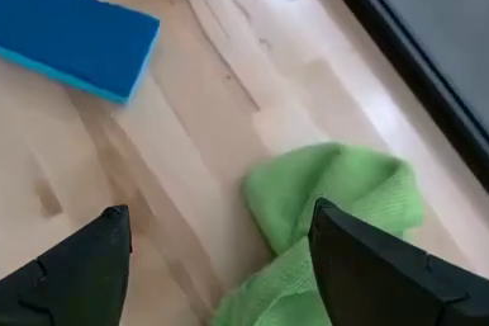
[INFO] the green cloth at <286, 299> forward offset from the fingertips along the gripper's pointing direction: 2.5 inches
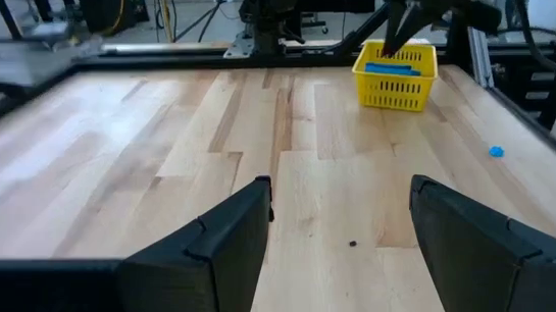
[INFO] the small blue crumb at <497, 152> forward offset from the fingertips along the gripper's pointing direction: 9.8 inches
